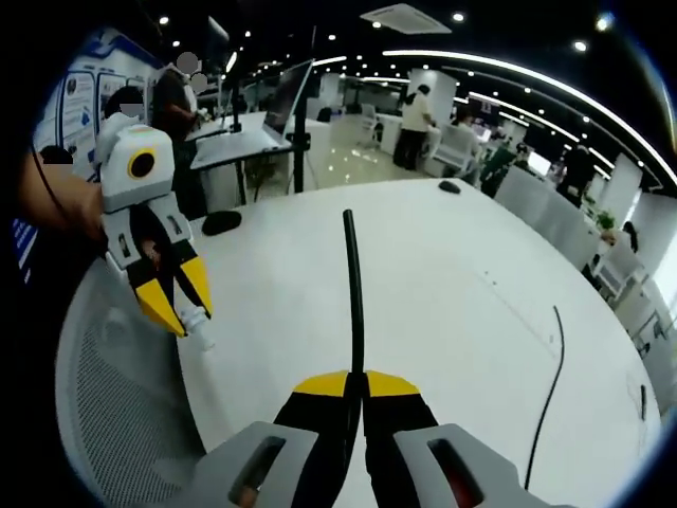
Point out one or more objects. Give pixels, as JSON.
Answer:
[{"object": "cable", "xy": [353, 278]}]

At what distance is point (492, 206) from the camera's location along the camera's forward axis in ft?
2.662

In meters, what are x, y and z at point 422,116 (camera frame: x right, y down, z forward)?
(1.145, -2.259, 2.778)

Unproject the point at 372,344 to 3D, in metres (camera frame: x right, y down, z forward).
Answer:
(0.036, 0.116, 0.307)

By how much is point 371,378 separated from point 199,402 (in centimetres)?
25.8

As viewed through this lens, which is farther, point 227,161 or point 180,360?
point 227,161

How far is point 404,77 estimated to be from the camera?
4.472 m

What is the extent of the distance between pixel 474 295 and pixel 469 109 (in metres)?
3.725

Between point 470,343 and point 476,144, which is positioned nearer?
point 470,343

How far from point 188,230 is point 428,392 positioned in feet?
1.114

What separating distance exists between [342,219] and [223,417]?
47.3cm

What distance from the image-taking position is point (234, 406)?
0.208 m

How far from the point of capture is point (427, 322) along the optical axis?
34.6cm

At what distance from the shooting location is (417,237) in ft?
1.730

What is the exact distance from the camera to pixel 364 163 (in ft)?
11.324

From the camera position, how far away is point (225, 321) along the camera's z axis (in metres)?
0.296

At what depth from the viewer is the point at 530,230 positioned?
2.416 ft

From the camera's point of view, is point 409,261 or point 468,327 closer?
point 468,327
